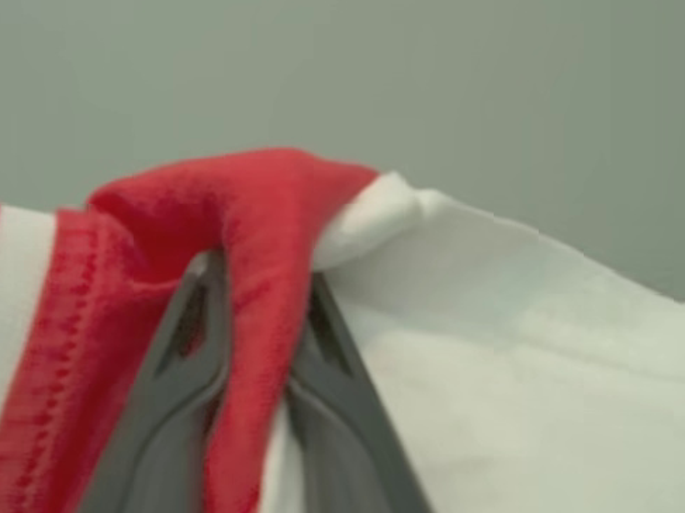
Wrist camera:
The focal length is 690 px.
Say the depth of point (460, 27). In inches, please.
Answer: around 22.2 inches
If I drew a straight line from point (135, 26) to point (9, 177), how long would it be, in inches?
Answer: around 8.0 inches
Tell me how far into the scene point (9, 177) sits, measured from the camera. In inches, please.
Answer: around 25.1 inches
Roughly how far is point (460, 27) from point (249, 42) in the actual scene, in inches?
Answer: around 6.8 inches
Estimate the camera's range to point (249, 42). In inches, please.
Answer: around 22.8 inches
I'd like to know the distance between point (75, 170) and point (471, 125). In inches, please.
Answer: around 14.4 inches
